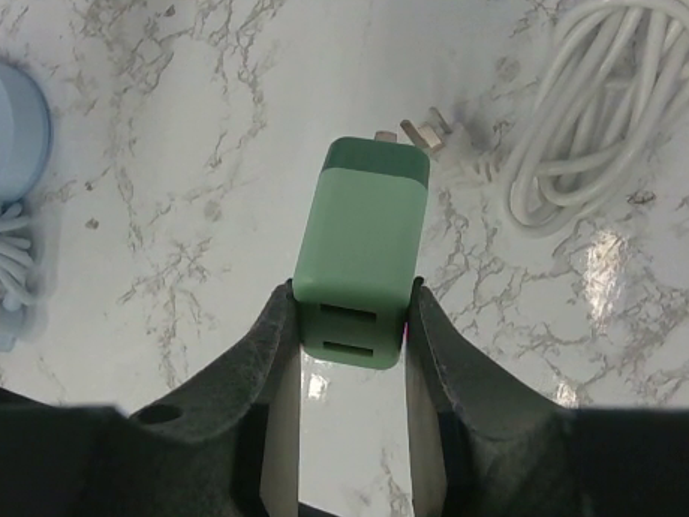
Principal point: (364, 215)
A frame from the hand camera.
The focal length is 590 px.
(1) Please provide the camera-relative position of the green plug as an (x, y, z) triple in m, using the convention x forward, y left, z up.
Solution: 0.133, 0.000, -0.002
